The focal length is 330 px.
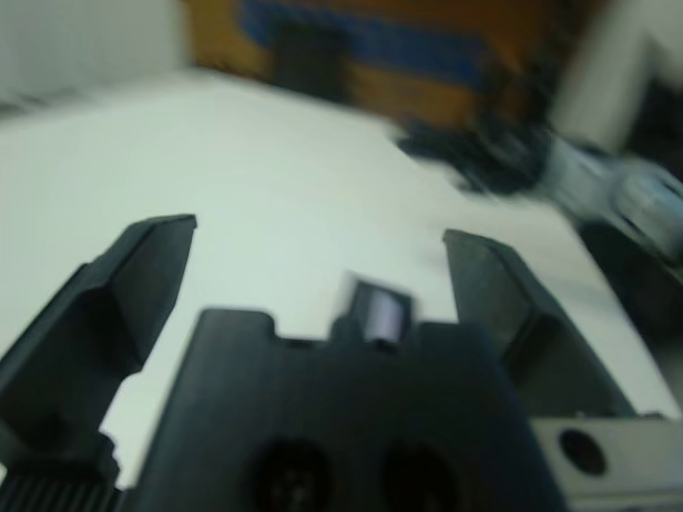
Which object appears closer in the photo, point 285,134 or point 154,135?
point 154,135

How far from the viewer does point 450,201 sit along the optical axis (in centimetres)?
45.3

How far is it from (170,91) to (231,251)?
1.839 ft

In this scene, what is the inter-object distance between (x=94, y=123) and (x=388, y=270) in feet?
1.61

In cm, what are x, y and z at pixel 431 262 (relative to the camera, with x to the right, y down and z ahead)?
(9.0, 0.6, 33.4)

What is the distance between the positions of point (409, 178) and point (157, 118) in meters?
0.42

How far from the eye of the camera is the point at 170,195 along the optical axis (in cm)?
34.4

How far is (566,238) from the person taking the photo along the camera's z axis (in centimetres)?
42.2

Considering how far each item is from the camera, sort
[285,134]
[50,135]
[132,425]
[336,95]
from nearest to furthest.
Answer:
[132,425] → [50,135] → [285,134] → [336,95]

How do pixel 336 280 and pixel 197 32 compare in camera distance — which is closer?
pixel 336 280

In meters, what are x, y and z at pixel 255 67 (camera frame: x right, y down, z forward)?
(-0.439, -0.967, 1.641)

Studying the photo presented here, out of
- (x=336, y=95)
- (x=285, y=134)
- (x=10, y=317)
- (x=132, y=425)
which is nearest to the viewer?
(x=132, y=425)

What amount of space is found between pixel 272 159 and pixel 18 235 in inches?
11.84

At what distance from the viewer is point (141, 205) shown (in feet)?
1.05

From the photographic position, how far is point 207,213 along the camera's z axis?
0.33 m

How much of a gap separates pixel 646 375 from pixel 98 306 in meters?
0.36

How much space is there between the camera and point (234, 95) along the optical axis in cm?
70.6

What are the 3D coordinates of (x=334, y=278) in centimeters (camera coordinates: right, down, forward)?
(-0.7, 2.0, 29.0)

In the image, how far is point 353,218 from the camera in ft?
1.23

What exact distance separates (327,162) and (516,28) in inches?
55.53

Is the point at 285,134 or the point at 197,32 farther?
the point at 197,32

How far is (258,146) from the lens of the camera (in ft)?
1.62

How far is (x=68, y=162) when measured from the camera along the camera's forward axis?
0.36 m
